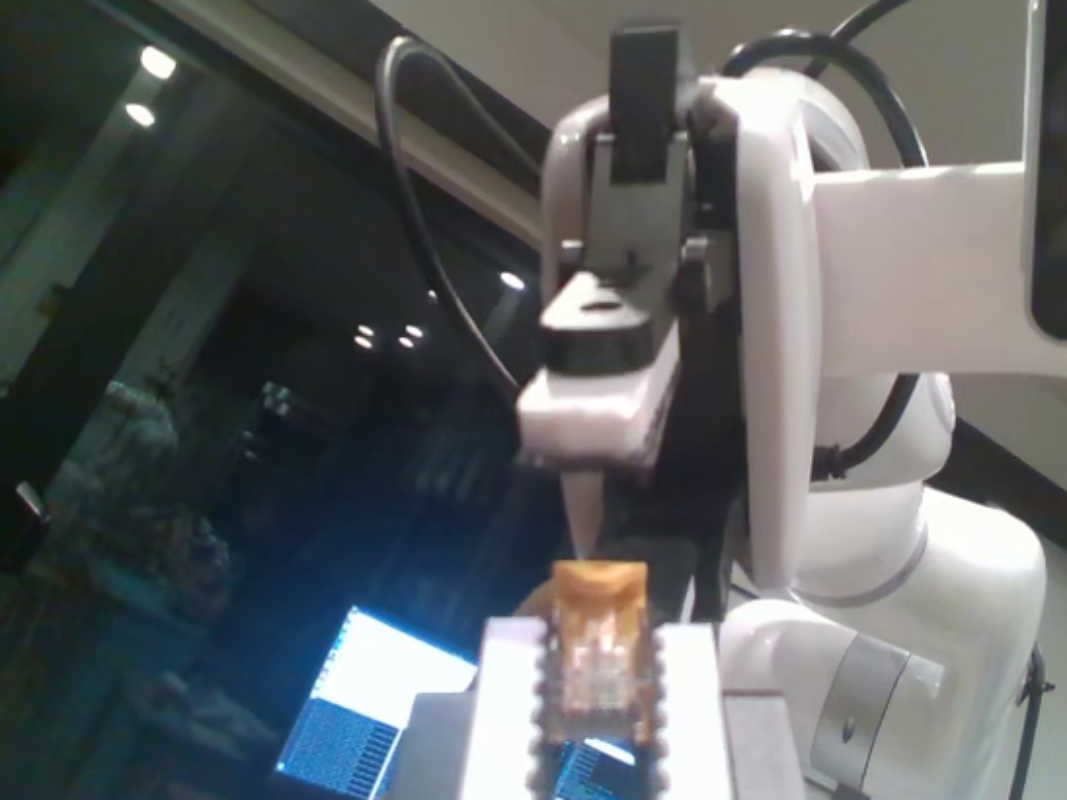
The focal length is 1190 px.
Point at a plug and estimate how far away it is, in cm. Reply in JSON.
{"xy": [597, 644], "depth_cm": 12.4}
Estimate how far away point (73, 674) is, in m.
2.697
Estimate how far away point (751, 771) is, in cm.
11.5
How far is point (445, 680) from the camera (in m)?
2.197
